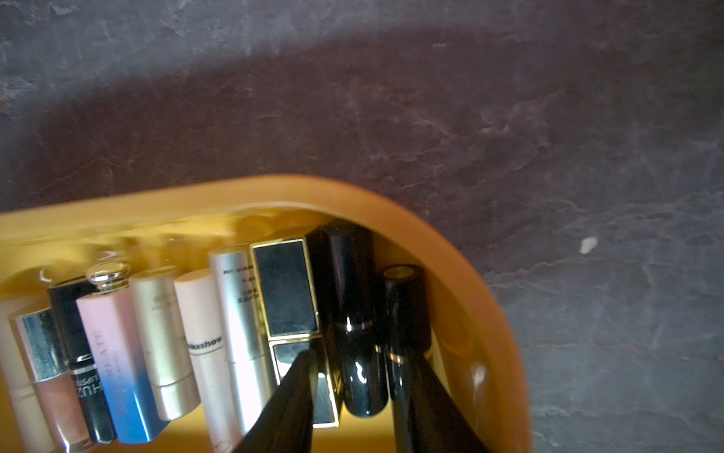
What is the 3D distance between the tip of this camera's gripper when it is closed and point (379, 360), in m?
0.01

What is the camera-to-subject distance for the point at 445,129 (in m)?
0.11

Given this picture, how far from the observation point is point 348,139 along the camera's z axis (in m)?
0.11

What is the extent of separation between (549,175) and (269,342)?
0.426 ft

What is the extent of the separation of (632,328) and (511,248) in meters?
0.06

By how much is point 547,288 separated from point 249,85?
0.15m

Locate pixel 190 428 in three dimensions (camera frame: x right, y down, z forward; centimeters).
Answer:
(-9.4, 10.9, 14.3)

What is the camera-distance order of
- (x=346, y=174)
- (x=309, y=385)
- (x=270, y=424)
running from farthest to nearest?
(x=346, y=174) → (x=309, y=385) → (x=270, y=424)

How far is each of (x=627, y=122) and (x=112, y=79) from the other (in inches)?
8.76

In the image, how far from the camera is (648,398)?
0.11 metres

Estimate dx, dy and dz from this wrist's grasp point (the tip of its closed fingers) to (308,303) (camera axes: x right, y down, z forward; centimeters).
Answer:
(-1.9, -2.1, 0.2)

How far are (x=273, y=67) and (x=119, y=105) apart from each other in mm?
79

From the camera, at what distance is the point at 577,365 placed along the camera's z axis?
4.50 inches

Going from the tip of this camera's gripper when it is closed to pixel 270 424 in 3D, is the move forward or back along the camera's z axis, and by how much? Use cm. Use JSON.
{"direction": "back", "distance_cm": 3.1}

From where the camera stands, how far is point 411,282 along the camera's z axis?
96 mm

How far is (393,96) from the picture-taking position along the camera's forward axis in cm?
10.6

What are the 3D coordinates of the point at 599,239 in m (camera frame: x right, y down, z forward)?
(0.101, 0.007, 0.105)

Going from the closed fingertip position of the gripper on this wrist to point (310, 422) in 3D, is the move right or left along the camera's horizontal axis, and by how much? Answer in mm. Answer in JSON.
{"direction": "left", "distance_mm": 17}

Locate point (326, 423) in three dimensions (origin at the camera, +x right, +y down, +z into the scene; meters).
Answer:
(-0.012, 0.077, 0.104)

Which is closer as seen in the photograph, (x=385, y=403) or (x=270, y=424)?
(x=270, y=424)

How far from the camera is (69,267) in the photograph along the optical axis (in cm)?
13.2

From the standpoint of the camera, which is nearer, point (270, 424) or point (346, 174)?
point (270, 424)

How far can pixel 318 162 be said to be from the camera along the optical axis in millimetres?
114

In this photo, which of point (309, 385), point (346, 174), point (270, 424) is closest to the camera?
point (270, 424)

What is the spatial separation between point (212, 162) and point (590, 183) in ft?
0.54

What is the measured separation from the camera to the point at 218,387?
0.381ft
